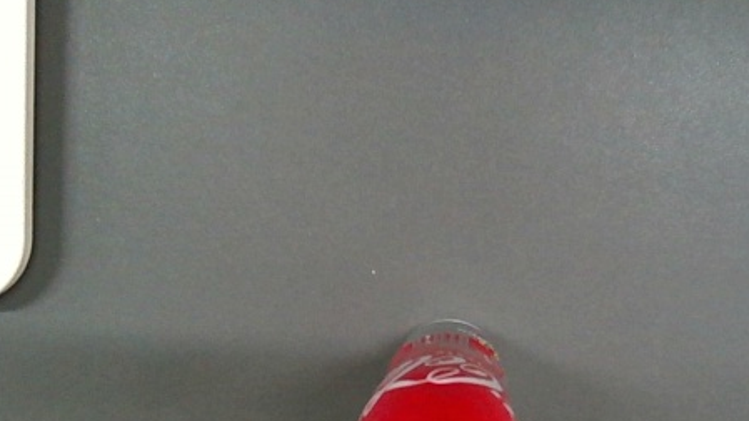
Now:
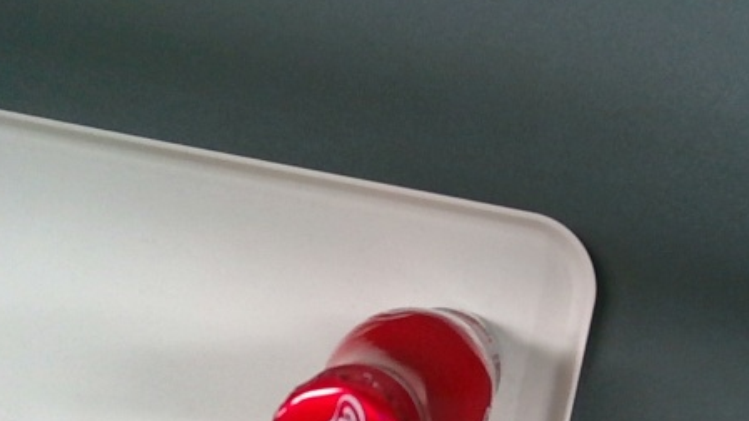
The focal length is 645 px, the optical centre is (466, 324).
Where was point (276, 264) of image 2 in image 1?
out of view
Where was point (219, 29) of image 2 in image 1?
out of view
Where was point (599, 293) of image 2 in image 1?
out of view
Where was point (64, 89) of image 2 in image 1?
out of view
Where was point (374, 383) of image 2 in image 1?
moved
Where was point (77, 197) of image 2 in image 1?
out of view
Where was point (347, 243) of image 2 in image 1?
out of view
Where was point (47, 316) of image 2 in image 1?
out of view
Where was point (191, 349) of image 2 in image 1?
out of view
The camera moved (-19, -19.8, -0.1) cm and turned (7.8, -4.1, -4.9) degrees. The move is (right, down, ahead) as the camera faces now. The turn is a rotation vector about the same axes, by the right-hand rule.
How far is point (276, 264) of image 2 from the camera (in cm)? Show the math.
In image 1: out of view, so can't triangulate
Depth by eye ≈ 31.0 cm
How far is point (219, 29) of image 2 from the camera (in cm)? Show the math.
In image 1: out of view, so can't triangulate
Depth by eye ≈ 31.0 cm
